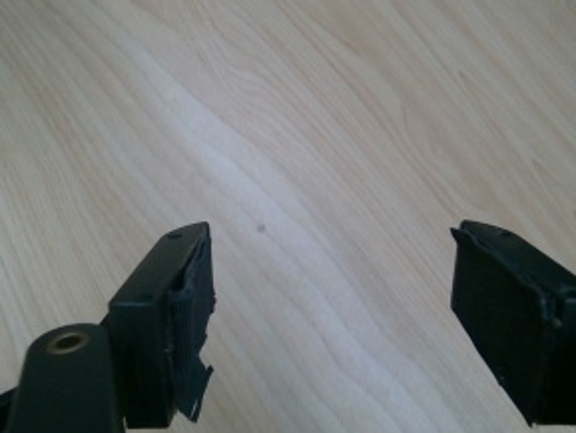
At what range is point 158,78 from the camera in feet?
0.736

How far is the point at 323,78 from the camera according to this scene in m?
0.256

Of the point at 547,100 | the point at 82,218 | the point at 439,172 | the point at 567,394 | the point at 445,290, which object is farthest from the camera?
the point at 547,100

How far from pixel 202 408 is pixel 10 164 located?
5.10 inches

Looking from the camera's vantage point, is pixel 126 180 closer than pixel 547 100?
Yes

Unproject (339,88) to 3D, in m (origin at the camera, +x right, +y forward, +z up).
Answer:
(0.031, 0.256, 0.075)

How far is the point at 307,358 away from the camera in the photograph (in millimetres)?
185

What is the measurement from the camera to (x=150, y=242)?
0.188m

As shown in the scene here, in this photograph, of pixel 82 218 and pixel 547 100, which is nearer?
pixel 82 218

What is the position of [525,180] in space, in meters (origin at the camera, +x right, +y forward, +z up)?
(0.147, 0.265, 0.022)

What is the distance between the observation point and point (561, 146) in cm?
28.8

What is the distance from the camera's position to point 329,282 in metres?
0.203

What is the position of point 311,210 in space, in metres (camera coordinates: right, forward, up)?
(0.012, 0.216, 0.003)

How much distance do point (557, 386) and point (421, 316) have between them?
142 mm

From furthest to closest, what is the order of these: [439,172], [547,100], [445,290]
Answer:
[547,100]
[439,172]
[445,290]

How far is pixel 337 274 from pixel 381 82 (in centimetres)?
13.1

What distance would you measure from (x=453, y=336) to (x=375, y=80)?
156mm

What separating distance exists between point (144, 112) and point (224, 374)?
5.08 inches

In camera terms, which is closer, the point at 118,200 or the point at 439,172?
the point at 118,200

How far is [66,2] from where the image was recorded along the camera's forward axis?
229mm

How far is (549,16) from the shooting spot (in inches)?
13.91

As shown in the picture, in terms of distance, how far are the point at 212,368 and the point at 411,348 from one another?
0.092 m

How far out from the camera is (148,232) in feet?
0.623
